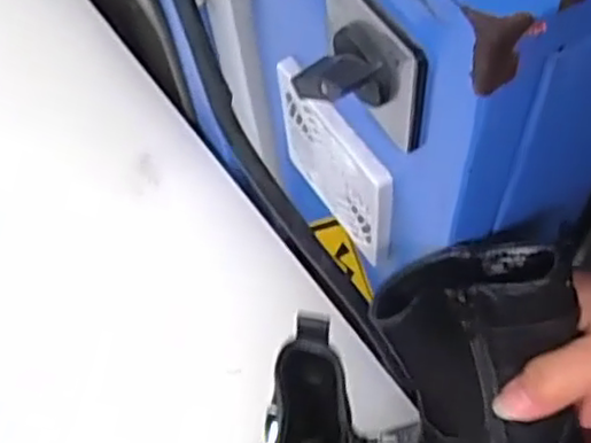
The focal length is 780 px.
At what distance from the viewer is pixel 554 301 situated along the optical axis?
0.350 meters

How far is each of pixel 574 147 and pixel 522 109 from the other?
6.8cm

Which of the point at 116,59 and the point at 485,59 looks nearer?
the point at 485,59

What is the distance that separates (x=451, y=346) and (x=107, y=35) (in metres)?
0.481

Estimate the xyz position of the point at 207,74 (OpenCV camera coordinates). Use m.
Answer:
(-0.047, -0.079, 0.425)

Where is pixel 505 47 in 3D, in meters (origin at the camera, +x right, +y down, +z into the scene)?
(0.068, -0.056, 0.250)

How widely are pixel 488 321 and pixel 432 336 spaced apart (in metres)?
0.027

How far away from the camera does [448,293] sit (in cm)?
35.7

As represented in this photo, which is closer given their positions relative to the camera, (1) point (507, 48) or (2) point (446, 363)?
(1) point (507, 48)

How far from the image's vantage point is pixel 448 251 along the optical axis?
0.366m

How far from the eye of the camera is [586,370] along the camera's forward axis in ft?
1.179

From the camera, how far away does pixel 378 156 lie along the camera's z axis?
1.270 ft

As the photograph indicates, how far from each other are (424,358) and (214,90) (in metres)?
0.183

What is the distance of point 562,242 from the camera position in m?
0.333

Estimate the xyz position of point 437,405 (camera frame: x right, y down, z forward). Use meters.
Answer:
(0.073, 0.095, 0.397)

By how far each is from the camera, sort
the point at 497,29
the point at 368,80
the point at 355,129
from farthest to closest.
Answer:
the point at 355,129
the point at 368,80
the point at 497,29

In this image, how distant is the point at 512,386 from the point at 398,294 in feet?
0.248

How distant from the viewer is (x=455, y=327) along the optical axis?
14.44 inches

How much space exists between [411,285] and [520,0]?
180 mm

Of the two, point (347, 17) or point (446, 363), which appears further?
point (446, 363)

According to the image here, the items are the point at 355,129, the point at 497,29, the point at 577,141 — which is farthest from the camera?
the point at 355,129

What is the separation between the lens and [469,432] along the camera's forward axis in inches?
15.83

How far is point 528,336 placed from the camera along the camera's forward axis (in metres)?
0.365
